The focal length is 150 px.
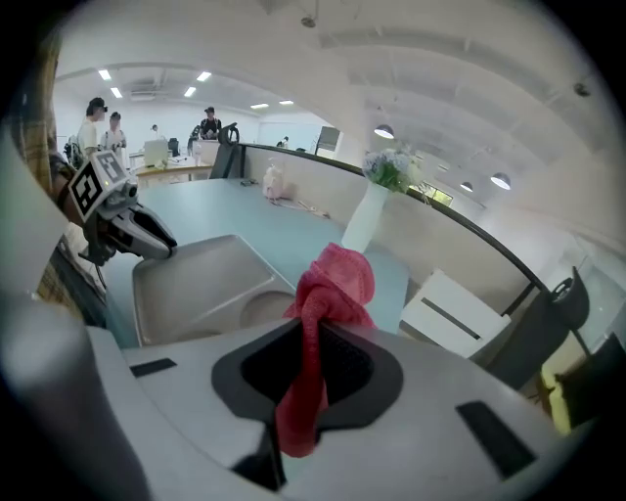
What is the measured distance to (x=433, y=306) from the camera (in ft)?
1.293

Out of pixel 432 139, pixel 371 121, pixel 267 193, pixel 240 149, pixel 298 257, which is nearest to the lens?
pixel 298 257

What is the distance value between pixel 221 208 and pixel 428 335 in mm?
932

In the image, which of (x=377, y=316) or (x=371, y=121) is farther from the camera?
(x=371, y=121)

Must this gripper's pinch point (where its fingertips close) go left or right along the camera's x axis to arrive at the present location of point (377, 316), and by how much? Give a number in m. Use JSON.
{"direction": "right", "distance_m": 0.151}

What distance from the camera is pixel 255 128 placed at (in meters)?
4.682

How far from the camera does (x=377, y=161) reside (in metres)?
0.333

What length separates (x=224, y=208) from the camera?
526mm

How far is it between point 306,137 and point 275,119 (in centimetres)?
149.4

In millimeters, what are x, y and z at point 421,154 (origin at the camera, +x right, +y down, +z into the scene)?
(3730, -3211, 3940)

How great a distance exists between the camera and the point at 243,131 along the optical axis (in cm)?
441.4

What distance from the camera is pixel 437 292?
378 mm

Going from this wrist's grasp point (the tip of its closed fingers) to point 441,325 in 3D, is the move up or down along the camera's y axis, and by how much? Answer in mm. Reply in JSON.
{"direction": "down", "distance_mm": 226}

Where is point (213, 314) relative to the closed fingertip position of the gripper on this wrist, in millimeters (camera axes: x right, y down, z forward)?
(-111, 27, 38)

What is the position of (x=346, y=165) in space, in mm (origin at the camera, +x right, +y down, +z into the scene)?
(147, -361, 604)

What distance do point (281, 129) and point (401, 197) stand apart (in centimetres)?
600.3

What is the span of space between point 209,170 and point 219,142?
0.469 m

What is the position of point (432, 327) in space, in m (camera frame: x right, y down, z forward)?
(0.426, 0.291, 0.401)

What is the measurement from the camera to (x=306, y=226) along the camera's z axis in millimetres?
573

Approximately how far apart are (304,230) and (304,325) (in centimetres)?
46.4

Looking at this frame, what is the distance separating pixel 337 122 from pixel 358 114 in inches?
29.76

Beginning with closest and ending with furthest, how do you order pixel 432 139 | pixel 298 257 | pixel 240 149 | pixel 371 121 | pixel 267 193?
pixel 298 257 < pixel 267 193 < pixel 240 149 < pixel 432 139 < pixel 371 121

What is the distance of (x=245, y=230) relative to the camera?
1.453 ft

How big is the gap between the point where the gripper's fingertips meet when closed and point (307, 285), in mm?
23

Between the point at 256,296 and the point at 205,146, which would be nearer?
the point at 256,296

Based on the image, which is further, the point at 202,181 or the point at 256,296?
the point at 202,181

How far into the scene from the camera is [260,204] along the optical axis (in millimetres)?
649
